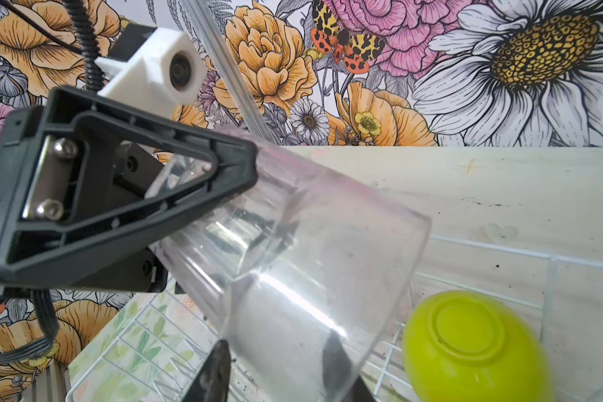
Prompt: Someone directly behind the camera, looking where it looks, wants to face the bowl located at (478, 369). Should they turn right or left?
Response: Right

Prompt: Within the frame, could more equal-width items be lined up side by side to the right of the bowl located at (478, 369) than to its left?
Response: No

